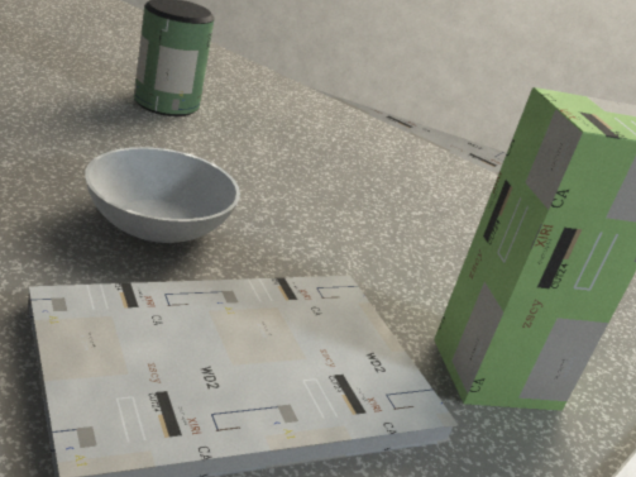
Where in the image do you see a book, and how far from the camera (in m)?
[220, 380], 0.467 m

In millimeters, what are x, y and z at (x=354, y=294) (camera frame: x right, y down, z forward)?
(28, 43, 586)

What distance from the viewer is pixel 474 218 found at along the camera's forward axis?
79.1 centimetres

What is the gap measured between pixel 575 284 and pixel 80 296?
1.050 feet

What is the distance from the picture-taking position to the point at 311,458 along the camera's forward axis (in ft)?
1.470

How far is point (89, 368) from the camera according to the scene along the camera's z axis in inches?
17.64

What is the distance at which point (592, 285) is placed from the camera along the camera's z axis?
0.489 meters

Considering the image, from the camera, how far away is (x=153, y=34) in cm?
79.0

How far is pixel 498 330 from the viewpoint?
49.6 centimetres

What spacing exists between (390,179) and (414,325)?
0.266 m

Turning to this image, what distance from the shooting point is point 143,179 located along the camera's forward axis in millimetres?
662

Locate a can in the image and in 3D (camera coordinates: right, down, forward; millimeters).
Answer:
[172, 56], at (-152, -190, 796)

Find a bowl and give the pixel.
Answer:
(161, 192)

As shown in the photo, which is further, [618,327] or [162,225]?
[618,327]

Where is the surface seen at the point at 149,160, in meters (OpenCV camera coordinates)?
(-0.146, -0.068, 0.664)

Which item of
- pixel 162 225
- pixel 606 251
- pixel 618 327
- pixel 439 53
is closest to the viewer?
pixel 606 251

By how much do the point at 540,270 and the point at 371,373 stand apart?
5.02 inches

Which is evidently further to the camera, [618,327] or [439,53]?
[439,53]

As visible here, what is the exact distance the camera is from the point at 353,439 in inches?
17.76

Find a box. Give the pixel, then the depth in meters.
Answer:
[558,247], 0.468 meters

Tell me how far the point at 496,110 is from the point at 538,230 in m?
2.494
